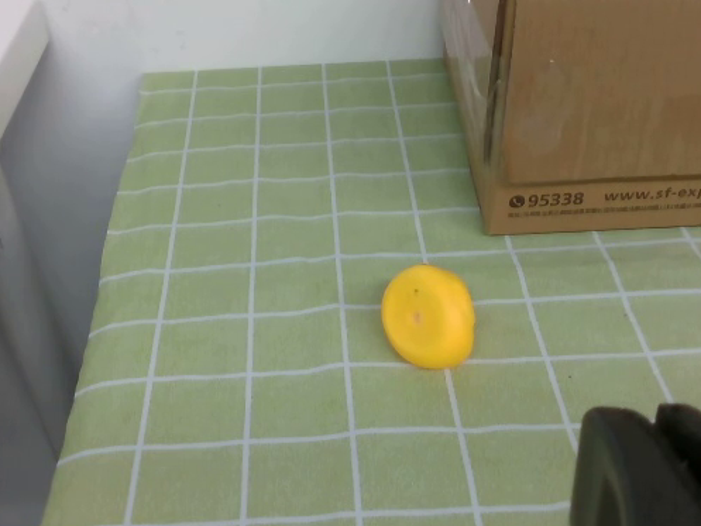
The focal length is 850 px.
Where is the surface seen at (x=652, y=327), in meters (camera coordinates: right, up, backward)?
(0.137, -0.030, -0.399)

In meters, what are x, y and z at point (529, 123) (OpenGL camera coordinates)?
(0.083, 0.065, -0.400)

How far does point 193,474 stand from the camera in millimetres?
340

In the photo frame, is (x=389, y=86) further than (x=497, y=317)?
Yes

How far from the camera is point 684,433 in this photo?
0.103 m

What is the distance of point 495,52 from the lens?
38.9 cm

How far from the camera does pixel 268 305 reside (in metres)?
0.413

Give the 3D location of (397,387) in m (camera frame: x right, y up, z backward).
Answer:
(0.020, -0.054, -0.373)

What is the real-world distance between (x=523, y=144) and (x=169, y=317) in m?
0.188

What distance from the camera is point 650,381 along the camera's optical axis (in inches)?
14.77

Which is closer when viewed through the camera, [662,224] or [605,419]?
[605,419]

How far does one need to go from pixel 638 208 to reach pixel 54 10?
38.4cm

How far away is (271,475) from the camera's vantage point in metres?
0.339

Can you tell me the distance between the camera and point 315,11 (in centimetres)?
56.3

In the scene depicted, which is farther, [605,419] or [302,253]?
[302,253]

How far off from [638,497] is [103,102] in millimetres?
567

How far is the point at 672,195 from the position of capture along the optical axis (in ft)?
1.421

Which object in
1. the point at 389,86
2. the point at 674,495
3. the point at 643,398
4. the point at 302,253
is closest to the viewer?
the point at 674,495

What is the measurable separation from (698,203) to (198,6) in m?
0.329

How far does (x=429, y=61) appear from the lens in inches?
23.21

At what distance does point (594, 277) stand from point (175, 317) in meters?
0.205

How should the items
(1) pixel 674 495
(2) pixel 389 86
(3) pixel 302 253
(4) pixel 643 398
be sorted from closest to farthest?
(1) pixel 674 495
(4) pixel 643 398
(3) pixel 302 253
(2) pixel 389 86

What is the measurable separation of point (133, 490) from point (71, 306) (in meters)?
0.418
